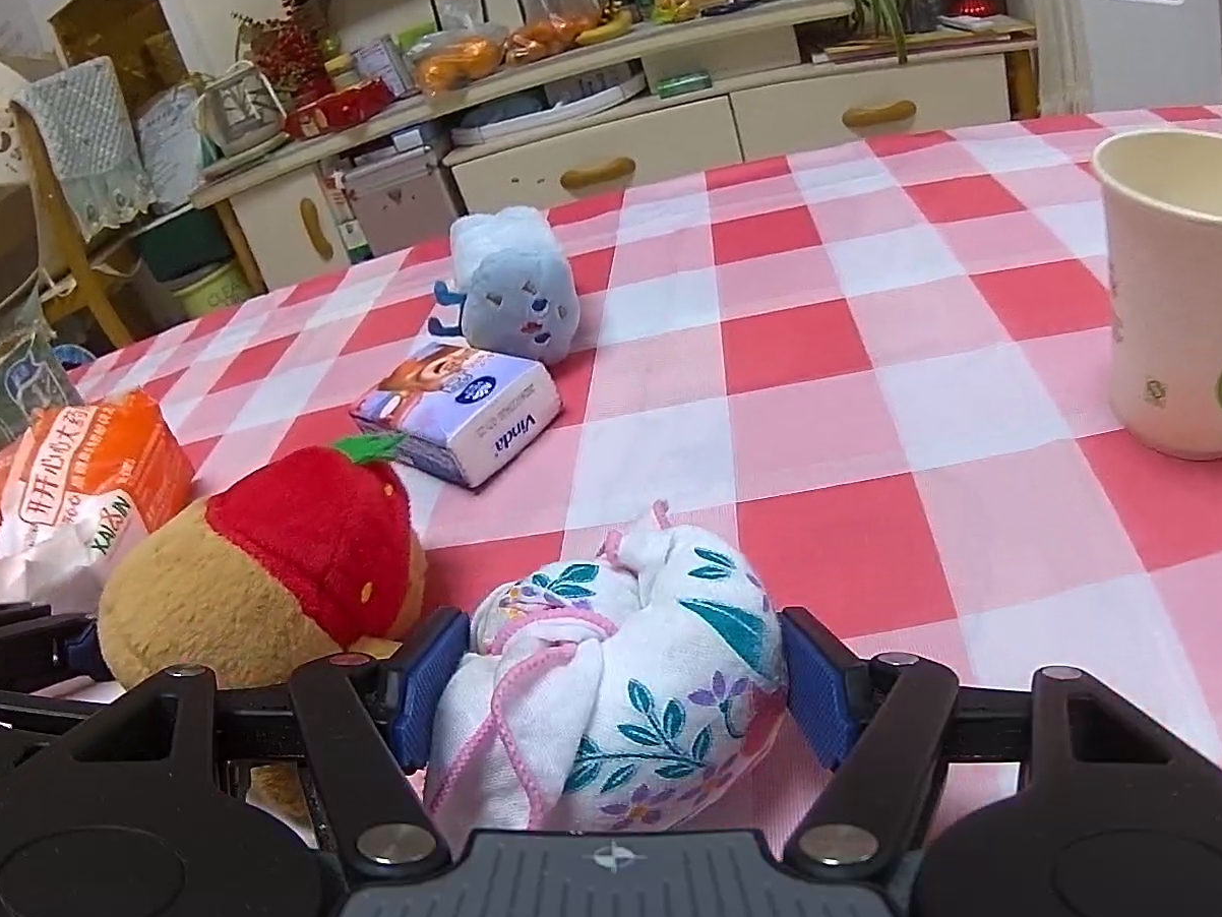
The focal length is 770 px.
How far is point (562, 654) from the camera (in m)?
0.107
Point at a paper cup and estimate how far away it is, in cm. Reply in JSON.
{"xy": [1209, 218], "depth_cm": 13.0}
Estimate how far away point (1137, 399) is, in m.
0.182
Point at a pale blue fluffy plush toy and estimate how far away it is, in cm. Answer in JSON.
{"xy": [513, 295], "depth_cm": 28.6}
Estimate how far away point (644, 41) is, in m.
1.153
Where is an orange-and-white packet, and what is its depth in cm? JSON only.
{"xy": [90, 479], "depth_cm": 24.0}
